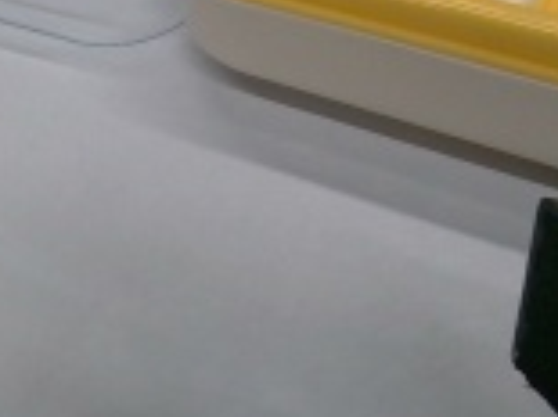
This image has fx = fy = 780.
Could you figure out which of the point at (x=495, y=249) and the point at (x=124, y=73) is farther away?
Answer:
The point at (x=124, y=73)
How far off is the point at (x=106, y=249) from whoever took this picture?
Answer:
Approximately 5.8 inches
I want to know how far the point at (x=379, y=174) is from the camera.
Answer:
Approximately 6.3 inches
